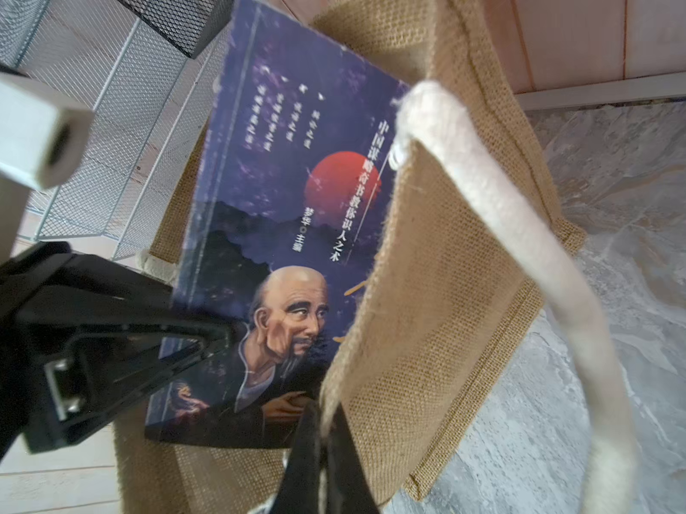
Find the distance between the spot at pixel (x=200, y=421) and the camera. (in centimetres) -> Depth: 14 centimetres.
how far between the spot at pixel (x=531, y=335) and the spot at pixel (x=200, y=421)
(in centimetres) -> Somewhere around 25 centimetres.
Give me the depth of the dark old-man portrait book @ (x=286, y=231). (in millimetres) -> The depth is 130 millimetres.
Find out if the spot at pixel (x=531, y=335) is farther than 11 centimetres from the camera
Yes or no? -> Yes
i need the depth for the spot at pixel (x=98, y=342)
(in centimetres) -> It's roughly 11 centimetres from the lens.
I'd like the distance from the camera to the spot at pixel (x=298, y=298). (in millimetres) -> 142 millimetres, roughly.
